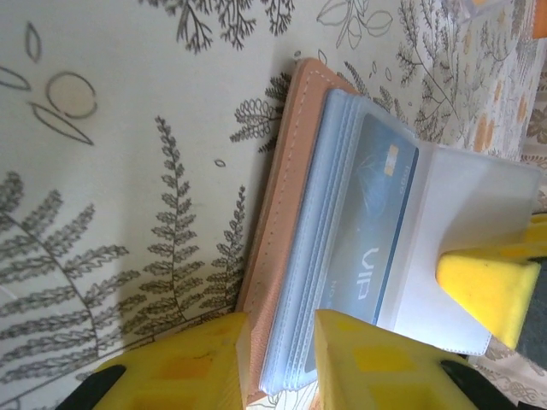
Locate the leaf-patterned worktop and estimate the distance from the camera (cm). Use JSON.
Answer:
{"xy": [128, 171], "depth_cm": 6.4}

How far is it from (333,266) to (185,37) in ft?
0.254

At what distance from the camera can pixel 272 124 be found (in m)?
0.091

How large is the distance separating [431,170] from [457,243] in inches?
1.40

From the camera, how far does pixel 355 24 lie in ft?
0.364

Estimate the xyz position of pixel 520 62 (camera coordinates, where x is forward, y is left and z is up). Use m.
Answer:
(0.364, -0.270, 0.158)

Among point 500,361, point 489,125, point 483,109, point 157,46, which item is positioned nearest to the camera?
point 157,46

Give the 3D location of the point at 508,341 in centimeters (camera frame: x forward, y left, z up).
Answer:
(12.3, -8.7, -5.1)

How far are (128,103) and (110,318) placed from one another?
1.68 inches

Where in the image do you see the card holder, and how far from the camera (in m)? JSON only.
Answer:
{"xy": [275, 205], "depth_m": 0.090}

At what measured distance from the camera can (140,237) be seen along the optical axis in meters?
0.069

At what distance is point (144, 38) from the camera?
6.1 centimetres

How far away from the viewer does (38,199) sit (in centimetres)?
5.4

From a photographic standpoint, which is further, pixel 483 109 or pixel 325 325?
pixel 483 109

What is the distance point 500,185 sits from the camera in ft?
0.476

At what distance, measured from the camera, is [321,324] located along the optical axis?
0.082m

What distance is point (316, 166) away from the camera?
0.311 feet

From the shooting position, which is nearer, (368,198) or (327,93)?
(327,93)
